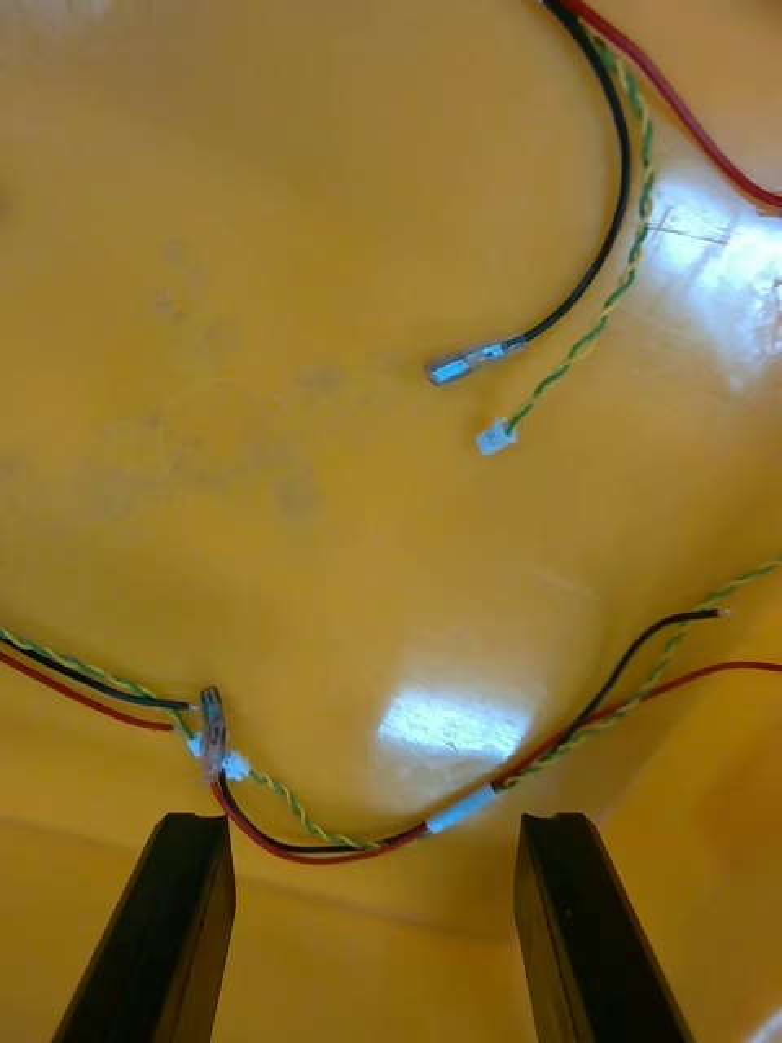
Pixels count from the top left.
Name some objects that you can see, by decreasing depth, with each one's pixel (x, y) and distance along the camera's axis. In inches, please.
1. black wire: [72, 673], 6.6 in
2. red wire: [28, 670], 6.5 in

